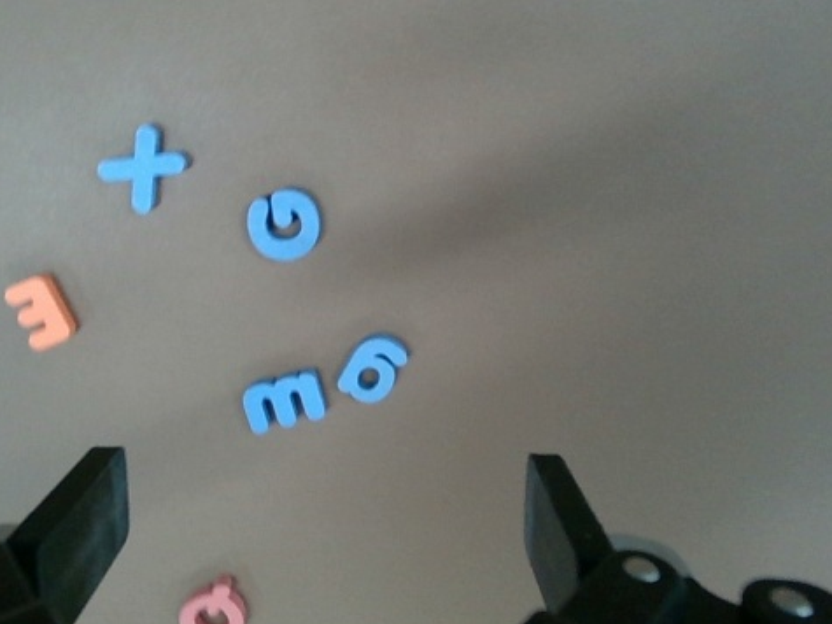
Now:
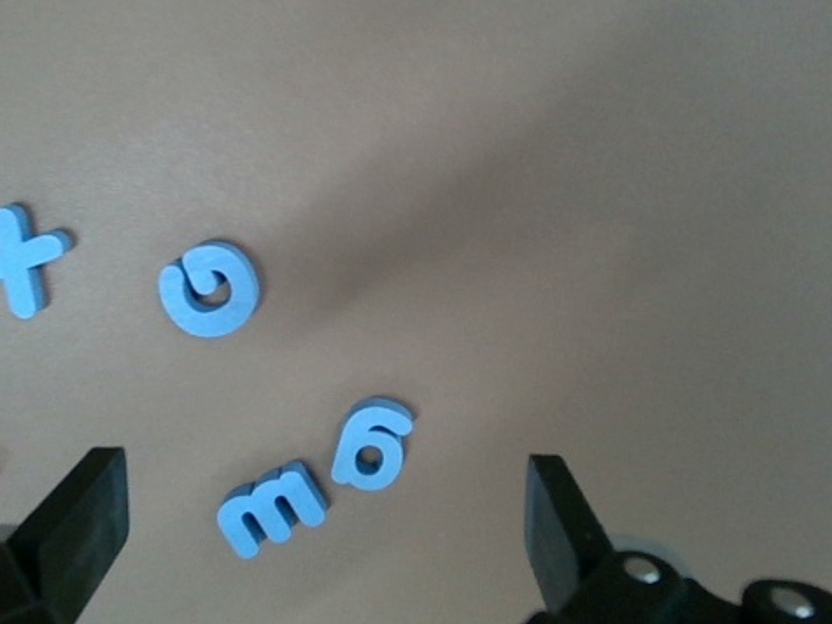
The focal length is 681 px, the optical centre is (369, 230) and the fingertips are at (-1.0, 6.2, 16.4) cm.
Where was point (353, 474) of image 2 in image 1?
[354, 387]
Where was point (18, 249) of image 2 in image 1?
[150, 160]
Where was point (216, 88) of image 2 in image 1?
[325, 76]
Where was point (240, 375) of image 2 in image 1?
[288, 294]
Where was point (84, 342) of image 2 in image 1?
[177, 242]
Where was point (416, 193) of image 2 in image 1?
[452, 189]
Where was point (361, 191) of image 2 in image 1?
[413, 178]
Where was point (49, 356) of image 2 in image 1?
[147, 246]
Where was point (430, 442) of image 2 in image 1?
[418, 375]
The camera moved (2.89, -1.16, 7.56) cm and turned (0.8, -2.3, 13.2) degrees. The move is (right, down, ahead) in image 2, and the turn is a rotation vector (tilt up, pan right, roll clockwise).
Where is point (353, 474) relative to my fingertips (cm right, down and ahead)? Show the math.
Match in image 1: (354, 387)
Lens distortion: small
Corrected for the turn = (354, 387) rotated by (-0.8, 2.3, -13.2) degrees = (419, 393)
Shift in y = 393 - 474 = -81 px
Pixels from centre = 393 - 230 = 163 px
Depth = (focal length * move down - pixels from centre * move ahead) / shift = (681 * (-1.16) - 163 * 7.56) / (-81) = (-789.96 - 1232.28) / (-81) = -2022.24 / (-81) = 25.0 cm
Right of the camera = (x - centre x) * depth / focal length = (353 - 369) * 25.0 / 681 = -0.6 cm
Down from the camera = (y - centre y) * depth / focal length = (474 - 230) * 25.0 / 681 = 9.0 cm
From the fingertips = (right, down, depth) - fingertips = (-0.6, 9.0, 25.0) - (-1.0, 6.2, 16.4) = (0.4, 2.8, 8.6) cm
Between the fingers? no
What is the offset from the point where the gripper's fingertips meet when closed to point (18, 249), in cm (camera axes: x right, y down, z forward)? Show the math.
Match in image 1: (150, 160)
Lens distortion: small
Corrected for the turn = (150, 160) rotated by (-0.8, 2.3, -13.2) degrees = (171, 218)
Shift in x = 171 - 18 = 153 px
Pixels from centre = 171 - 369 = -198 px
Depth = (focal length * move right - pixels from centre * move ahead) / shift = (681 * 2.89 - (-198) * 7.56) / 153 = (1968.09 - (-1496.88)) / 153 = 3464.97 / 153 = 22.6 cm
Right of the camera = (x - centre x) * depth / focal length = (18 - 369) * 22.6 / 681 = -11.6 cm
Down from the camera = (y - centre y) * depth / focal length = (249 - 230) * 22.6 / 681 = 0.6 cm
From the fingertips = (right, down, depth) - fingertips = (-11.6, 0.6, 22.6) - (-1.0, 6.2, 16.4) = (-10.6, -5.6, 6.2) cm
Between the fingers? no
